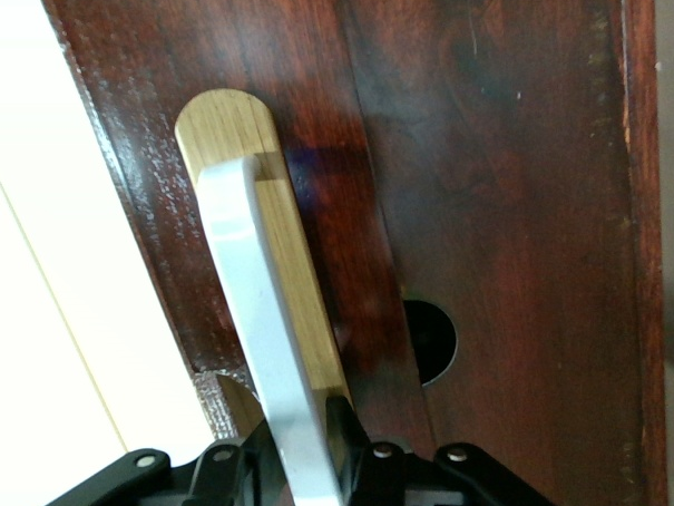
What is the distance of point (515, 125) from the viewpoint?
0.531ft

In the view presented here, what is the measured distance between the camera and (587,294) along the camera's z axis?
0.18m

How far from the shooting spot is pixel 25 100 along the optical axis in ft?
0.51

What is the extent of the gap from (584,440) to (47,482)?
254mm

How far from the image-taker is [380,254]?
0.535ft

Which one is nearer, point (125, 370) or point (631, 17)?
point (631, 17)

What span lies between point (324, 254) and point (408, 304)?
0.142ft

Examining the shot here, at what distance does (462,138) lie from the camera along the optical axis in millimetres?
163

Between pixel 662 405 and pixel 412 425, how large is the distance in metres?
0.12

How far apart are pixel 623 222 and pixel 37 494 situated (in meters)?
0.29

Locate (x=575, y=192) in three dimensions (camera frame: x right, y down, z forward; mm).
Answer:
(94, -24, 169)

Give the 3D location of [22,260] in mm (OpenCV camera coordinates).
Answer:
(-125, 3, 172)

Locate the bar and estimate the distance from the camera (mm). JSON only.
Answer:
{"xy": [266, 340], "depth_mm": 124}

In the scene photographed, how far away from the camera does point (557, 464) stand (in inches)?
8.06

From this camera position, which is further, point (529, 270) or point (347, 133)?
point (529, 270)

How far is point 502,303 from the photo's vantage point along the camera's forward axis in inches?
7.13

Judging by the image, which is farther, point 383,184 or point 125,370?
point 125,370

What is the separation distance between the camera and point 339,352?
0.16 metres
